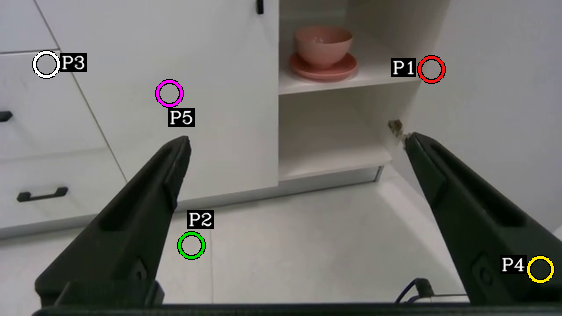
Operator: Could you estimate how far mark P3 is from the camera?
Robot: 20.1in
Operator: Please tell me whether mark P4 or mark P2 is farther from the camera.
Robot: mark P2
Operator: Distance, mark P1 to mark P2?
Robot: 30.5in
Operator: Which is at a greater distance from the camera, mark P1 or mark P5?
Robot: mark P1
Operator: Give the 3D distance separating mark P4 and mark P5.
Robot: 24.6in
